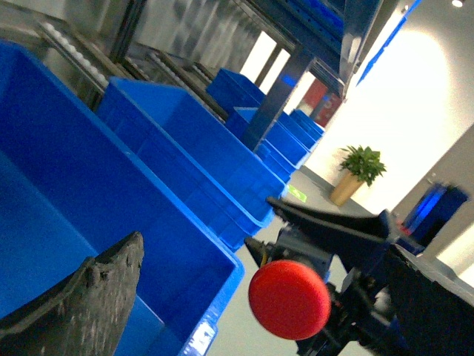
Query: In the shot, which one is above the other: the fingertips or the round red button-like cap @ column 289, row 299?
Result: the fingertips
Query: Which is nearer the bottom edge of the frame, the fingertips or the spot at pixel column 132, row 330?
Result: the spot at pixel column 132, row 330
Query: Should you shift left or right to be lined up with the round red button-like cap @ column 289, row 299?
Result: right
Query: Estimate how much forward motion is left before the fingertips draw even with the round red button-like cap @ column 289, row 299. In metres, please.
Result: 0.037 m
